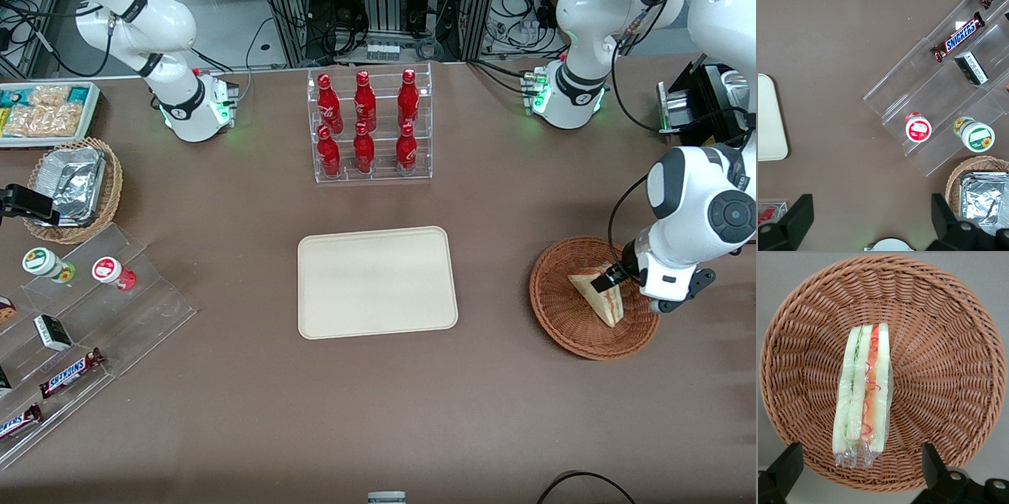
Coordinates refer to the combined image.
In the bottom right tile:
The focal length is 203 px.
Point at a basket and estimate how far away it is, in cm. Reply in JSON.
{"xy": [945, 384], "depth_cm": 27.5}
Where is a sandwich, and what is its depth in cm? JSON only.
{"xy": [863, 390], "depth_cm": 20.0}
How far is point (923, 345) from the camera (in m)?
0.263
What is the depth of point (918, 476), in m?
0.272
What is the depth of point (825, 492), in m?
0.351
